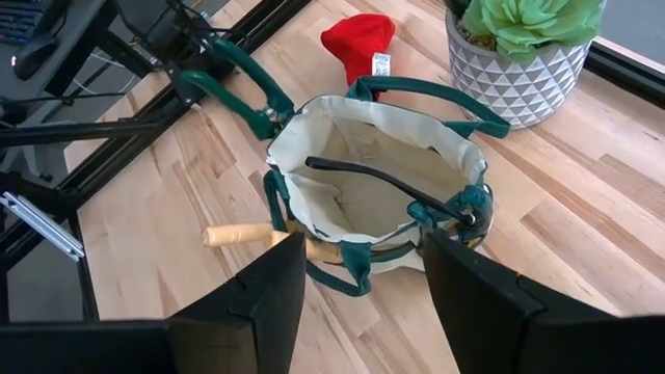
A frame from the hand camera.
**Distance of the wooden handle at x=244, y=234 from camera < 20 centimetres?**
no

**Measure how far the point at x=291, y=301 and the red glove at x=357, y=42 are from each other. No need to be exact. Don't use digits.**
forty-three centimetres

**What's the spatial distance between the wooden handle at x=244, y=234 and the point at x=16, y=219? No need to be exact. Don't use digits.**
sixty-eight centimetres

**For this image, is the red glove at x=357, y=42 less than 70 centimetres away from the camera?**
yes

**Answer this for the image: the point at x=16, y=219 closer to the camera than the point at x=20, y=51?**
yes

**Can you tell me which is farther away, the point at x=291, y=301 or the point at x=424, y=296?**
the point at x=424, y=296

